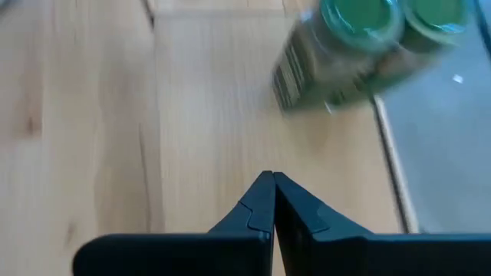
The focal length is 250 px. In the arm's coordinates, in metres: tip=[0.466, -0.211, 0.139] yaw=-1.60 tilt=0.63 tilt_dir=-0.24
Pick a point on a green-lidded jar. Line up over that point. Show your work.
Green-lidded jar: at (347, 31)
Going straight down, the gripper lands at: (239, 195)
Error right in the picture ≈ 0.038 m
Error up in the picture ≈ 0.076 m
Picture right, in the arm's axes = (cos(yaw), sin(yaw)) = (cos(-1.60), sin(-1.60)) = (-0.029, -1.000)
Picture up, in the arm's axes = (-sin(yaw), cos(yaw)) = (1.000, -0.029)
Move = error right × picture right + error up × picture up = 0.038 × (-0.029, -1.000) + 0.076 × (1.000, -0.029) = (0.075, -0.040) m
Goal = tip + move = (0.466, -0.211) + (0.075, -0.040) = (0.541, -0.251) m
Length of the move = √(0.075² + (-0.040)²) = 0.085 m
Lined up to begin with (within 0.02 m)? 0.085 ≥ 0.02, so no
